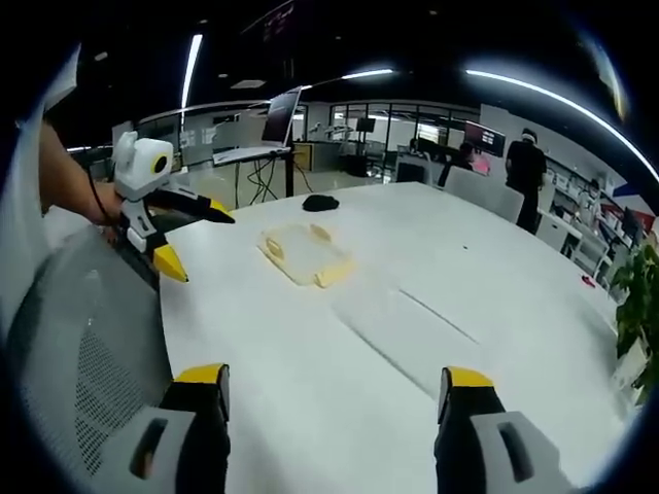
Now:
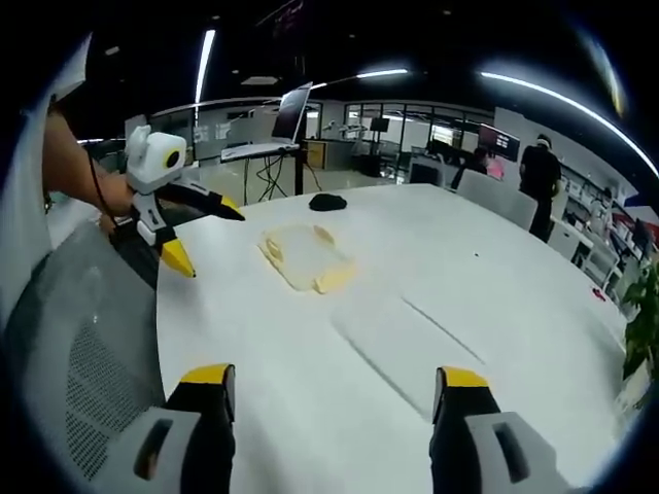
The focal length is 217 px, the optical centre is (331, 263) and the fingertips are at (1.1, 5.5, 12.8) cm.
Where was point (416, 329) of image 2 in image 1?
[416, 318]
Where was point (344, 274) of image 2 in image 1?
[343, 269]
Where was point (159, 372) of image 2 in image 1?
[168, 371]
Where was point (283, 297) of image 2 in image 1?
[285, 294]
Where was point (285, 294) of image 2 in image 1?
[287, 290]
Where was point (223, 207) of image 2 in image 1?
[213, 210]
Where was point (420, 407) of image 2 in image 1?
[427, 387]
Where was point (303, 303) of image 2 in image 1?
[305, 298]
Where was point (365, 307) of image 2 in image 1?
[365, 298]
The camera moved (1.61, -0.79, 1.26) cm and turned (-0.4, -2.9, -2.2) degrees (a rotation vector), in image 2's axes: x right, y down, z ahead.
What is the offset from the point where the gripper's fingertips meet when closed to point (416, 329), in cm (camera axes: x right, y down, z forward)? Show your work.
In image 1: (416, 318)
Lens distortion: too large to triangulate
Depth ≈ 24.7 cm
Right of the camera ≈ 10.6 cm
Down from the camera ≈ 8.3 cm
Offset = (right, down, depth) − fingertips = (10.6, 8.3, 24.7) − (1.1, 5.5, 12.8) = (9.5, 2.8, 11.9) cm
If I closed now, would that point be between the fingertips? no
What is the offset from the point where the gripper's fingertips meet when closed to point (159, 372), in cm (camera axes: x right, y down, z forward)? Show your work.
In image 1: (168, 371)
Lens distortion: too large to triangulate
Depth ≈ 16.7 cm
Right of the camera ≈ -19.9 cm
Down from the camera ≈ 12.6 cm
Offset = (right, down, depth) − fingertips = (-19.9, 12.6, 16.7) − (1.1, 5.5, 12.8) = (-21.0, 7.1, 3.9) cm
If I closed now, would that point be between the fingertips? no
